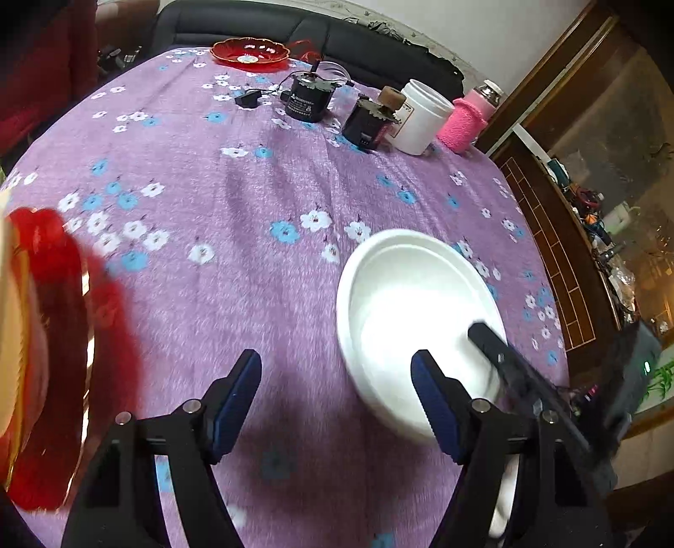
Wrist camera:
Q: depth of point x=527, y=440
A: about 5.6 centimeters
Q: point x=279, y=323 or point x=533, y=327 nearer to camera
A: point x=279, y=323
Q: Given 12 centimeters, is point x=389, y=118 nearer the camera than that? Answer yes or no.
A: no
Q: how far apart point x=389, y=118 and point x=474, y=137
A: about 27.7 centimeters
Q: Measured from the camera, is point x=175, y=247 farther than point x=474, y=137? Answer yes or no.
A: no
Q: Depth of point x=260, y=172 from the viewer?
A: about 22.9 centimeters
